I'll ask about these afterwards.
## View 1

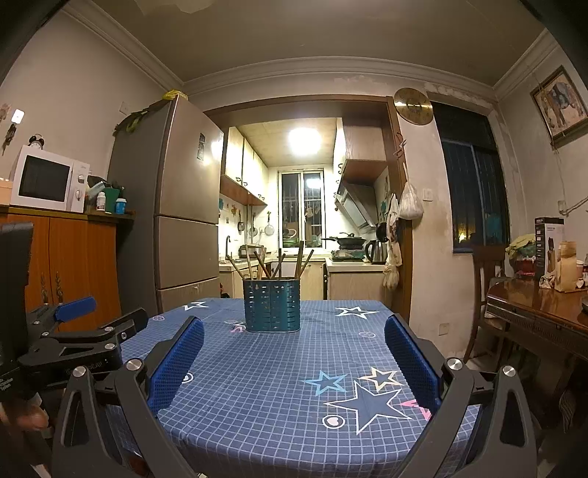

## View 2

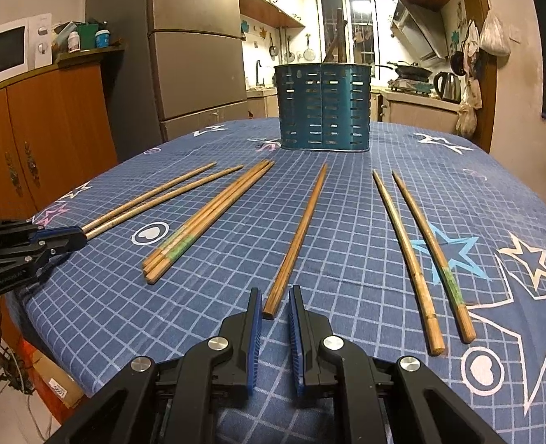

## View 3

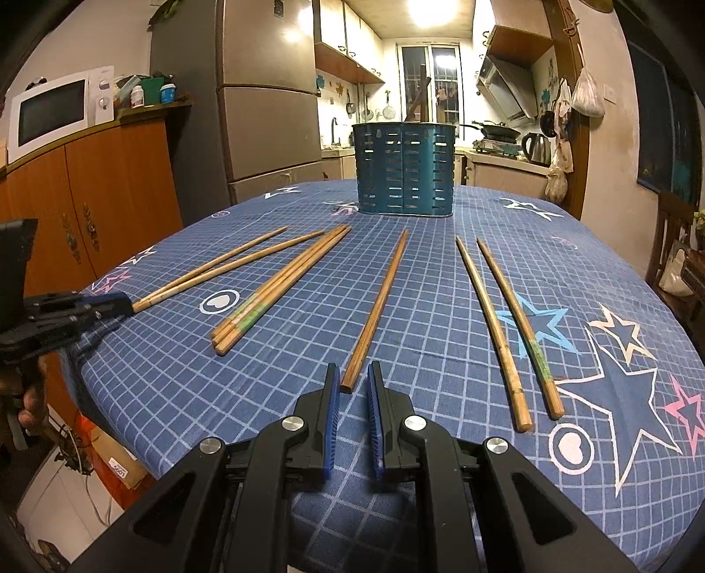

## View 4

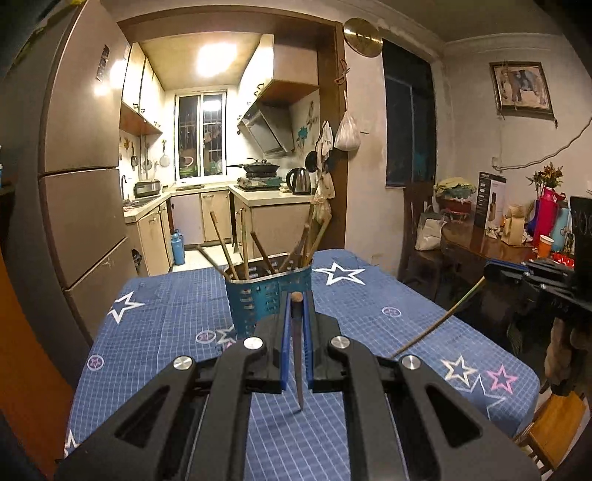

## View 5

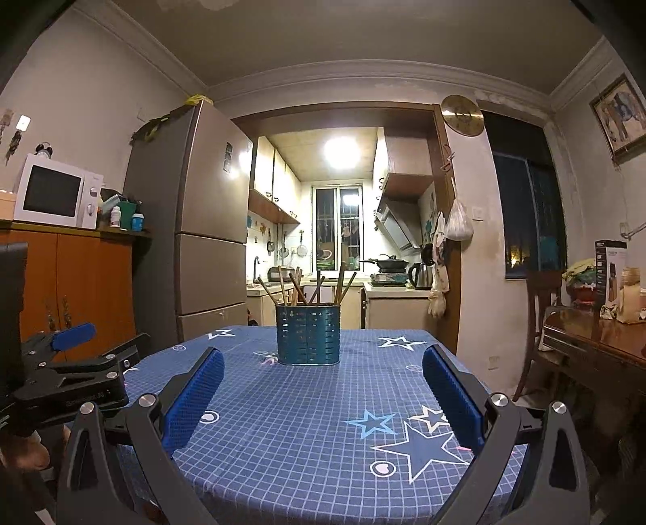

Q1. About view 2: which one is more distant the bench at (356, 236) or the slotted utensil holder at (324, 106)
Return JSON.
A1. {"value": "slotted utensil holder"}

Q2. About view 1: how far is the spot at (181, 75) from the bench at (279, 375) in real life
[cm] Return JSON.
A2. {"value_cm": 235.6}

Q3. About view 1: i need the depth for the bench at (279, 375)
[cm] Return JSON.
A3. {"value_cm": 34.4}

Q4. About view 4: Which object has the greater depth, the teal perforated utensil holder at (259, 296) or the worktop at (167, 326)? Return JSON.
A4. {"value": "worktop"}

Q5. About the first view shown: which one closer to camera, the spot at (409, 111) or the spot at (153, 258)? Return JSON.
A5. {"value": "spot at (153, 258)"}

